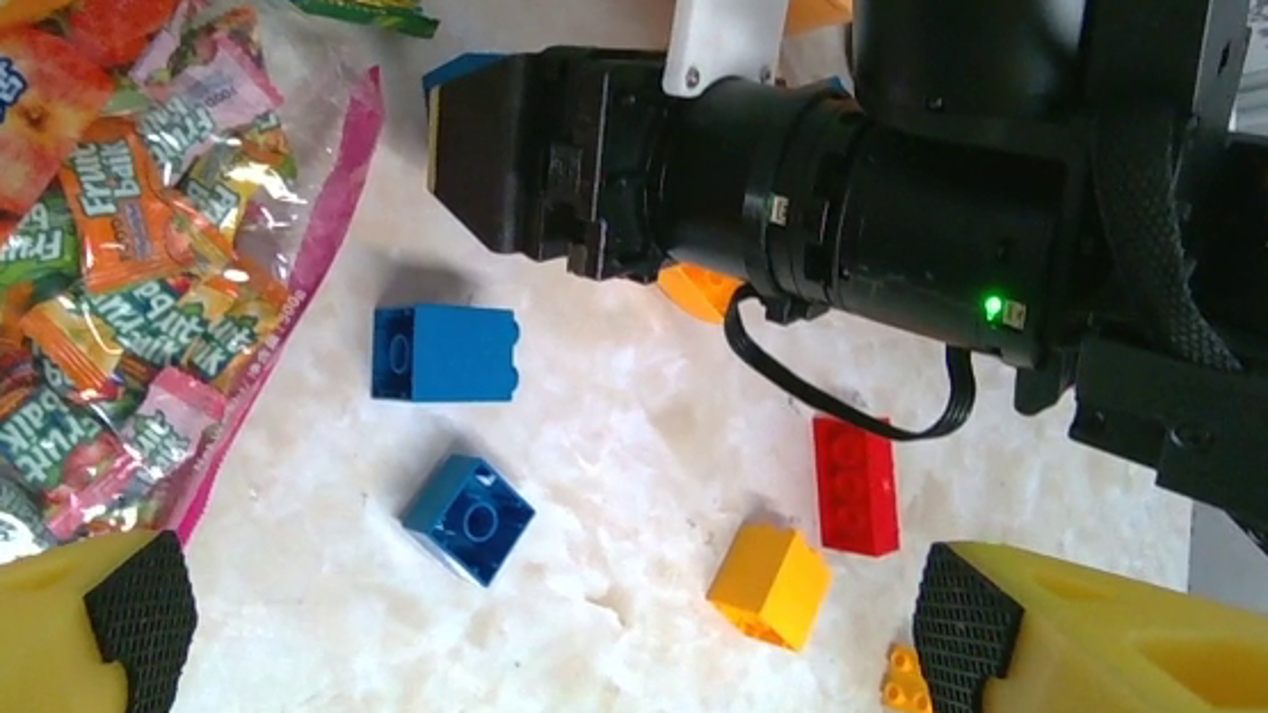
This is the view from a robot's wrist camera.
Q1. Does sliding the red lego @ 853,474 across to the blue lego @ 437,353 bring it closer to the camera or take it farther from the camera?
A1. closer

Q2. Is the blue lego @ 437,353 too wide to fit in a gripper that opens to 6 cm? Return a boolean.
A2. false

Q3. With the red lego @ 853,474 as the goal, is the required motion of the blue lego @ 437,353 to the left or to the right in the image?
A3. right

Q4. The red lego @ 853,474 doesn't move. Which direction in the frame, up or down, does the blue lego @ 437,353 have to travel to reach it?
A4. down

